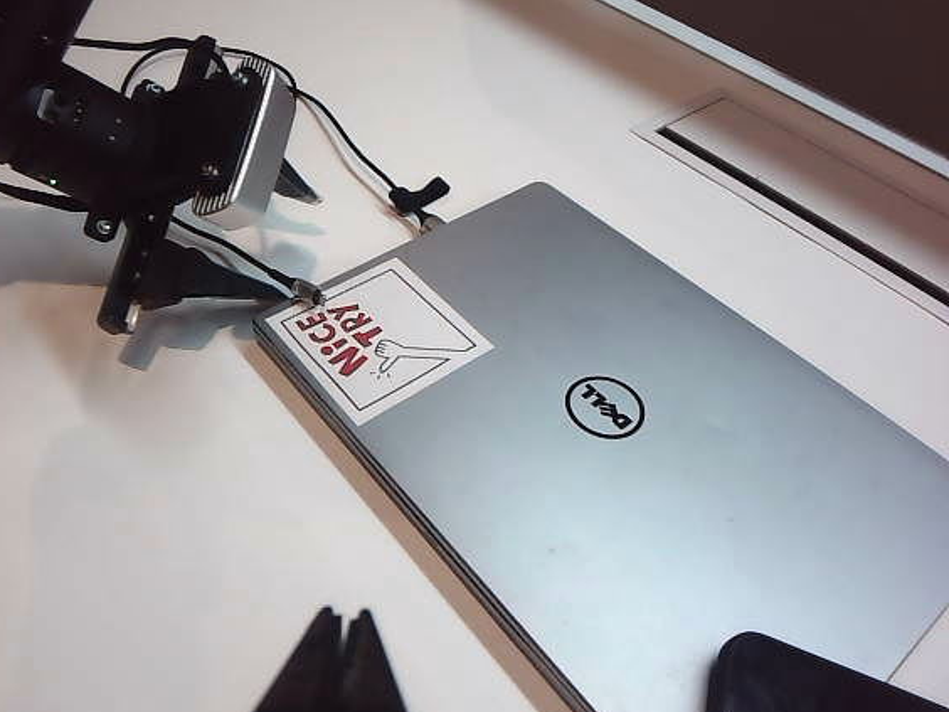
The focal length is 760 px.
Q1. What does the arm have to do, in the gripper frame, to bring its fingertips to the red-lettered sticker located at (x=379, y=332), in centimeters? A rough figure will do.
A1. Left by 2 centimeters; down by 13 centimeters; forward by 30 centimeters

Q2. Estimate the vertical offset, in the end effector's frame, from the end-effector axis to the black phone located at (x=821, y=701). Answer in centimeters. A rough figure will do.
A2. Down by 18 centimeters

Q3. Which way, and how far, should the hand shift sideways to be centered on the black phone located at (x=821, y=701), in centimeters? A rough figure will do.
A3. Right by 16 centimeters

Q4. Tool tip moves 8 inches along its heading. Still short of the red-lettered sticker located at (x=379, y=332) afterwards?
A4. Yes

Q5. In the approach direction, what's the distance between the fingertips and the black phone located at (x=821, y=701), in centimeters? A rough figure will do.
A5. 12 centimeters

